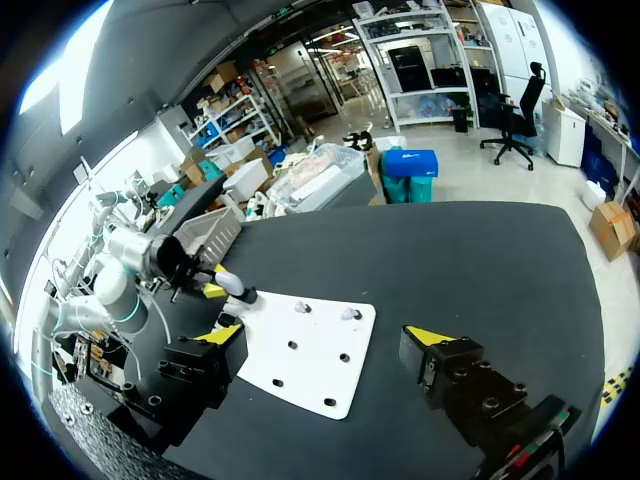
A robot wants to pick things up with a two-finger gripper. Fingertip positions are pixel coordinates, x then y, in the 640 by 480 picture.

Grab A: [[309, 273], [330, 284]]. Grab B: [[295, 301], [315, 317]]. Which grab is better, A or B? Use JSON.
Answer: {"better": "B", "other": "misses"}

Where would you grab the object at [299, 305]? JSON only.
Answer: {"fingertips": [[301, 320], [307, 299]]}

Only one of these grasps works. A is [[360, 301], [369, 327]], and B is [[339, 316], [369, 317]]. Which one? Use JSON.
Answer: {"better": "B", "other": "slips"}

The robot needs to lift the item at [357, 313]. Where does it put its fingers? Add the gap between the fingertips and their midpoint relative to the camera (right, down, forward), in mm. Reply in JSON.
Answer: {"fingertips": [[331, 317], [377, 319]], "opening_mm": 63, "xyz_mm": [38, 89, 264]}

